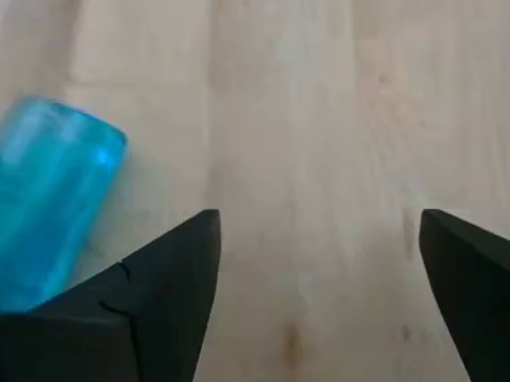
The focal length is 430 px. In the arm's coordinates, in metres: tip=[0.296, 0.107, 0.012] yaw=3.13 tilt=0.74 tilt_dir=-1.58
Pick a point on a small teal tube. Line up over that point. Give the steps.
Small teal tube: pixel (0, 263)
Where the gripper would land: (315, 235)
Offset right in the image ≈ -0.076 m
Offset up in the image ≈ -0.011 m
Image right, in the arm's axes = (cos(yaw), sin(yaw)) = (cos(3.13), sin(3.13)) = (-1.000, 0.012)
Image up, in the arm's axes = (-sin(yaw), cos(yaw)) = (-0.012, -1.000)
Move = offset right × image right + offset up × image up = -0.076 × (-1.000, 0.012) + (-0.011) × (-0.012, -1.000) = (0.076, 0.010) m
New position = tip + move = (0.296, 0.107) + (0.076, 0.010) = (0.372, 0.117) m
Distance to move = √(0.076² + 0.010²) = 0.077 m
Lined up before the move (within 0.02 m)? 0.077 ≥ 0.02, so no
